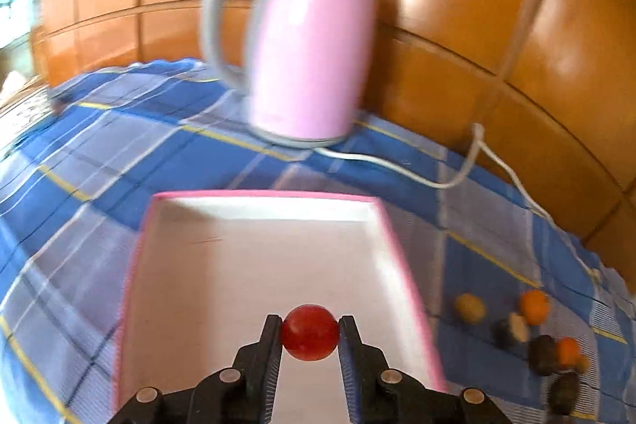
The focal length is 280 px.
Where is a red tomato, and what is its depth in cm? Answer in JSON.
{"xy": [309, 331], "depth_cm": 10.5}
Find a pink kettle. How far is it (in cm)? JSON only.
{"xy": [309, 38], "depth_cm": 20.4}
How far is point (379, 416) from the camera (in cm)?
6.2
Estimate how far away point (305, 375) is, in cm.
15.9
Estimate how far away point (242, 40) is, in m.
0.39
